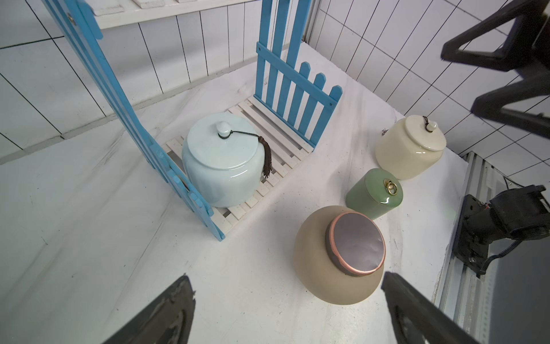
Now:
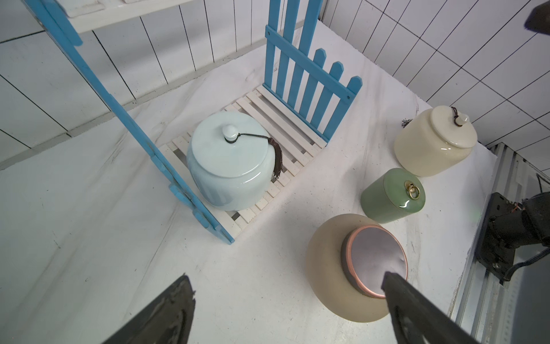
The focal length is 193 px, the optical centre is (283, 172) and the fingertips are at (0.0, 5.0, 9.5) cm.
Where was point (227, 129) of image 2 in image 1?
[220, 125]
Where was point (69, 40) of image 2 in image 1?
[93, 34]
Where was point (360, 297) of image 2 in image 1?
[344, 277]
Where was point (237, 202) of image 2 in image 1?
[229, 197]
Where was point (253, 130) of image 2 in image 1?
[244, 129]
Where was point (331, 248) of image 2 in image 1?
[316, 234]
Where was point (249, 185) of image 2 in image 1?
[240, 178]
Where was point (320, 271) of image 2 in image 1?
[306, 258]
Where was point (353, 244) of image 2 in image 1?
[335, 227]
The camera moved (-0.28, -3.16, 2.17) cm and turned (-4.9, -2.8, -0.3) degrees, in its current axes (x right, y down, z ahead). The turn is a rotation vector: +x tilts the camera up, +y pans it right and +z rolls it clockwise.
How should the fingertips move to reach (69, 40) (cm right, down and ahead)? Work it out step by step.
Same point in image 1: (93, 34)
Lens distortion: small
With the camera's turn undone = (93, 34) rotated by (4.9, 2.8, 0.3) degrees = (100, 14)
Disparity in x = 100 - 69 = 31 px
Pixels from centre = 100 - 283 = -183 px
Depth = (focal length * move right - pixels from centre * move ahead) / disparity = (193 * (-0.28) - (-183) * 2.17) / 31 = (-54.04 - (-397.11)) / 31 = 343.07 / 31 = 11.1 cm
Right of the camera: about -12.4 cm
Down from the camera: about -7.1 cm
From the fingertips = (right, down, depth) - fingertips = (-12.4, -7.1, 11.1) - (0.0, 5.0, 9.5) = (-12.4, -12.1, 1.6) cm
Between the fingers? no
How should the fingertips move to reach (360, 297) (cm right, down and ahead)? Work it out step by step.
Same point in image 1: (344, 277)
Lens distortion: small
With the camera's turn undone = (344, 277) rotated by (4.9, 2.8, 0.3) degrees = (351, 258)
Disparity in y = 258 - 297 = -39 px
Pixels from centre = 258 - 172 = 86 px
Depth = (focal length * move down - pixels from centre * move ahead) / disparity = (193 * (-3.16) - 86 * 2.17) / (-39) = (-609.88 - 186.62) / (-39) = -796.5 / (-39) = 20.4 cm
Right of the camera: about 8.1 cm
Down from the camera: about 12.4 cm
From the fingertips = (right, down, depth) - fingertips = (8.1, 12.4, 20.4) - (0.0, 5.0, 9.5) = (8.1, 7.4, 10.9) cm
Between the fingers? no
